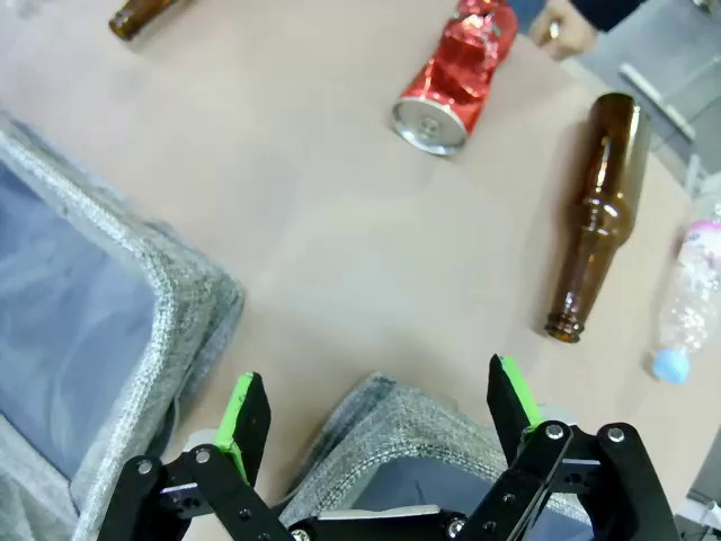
Say the depth of the point at (514, 124).
Answer: 281 mm
Is a blue cap in the frame?
Answer: yes
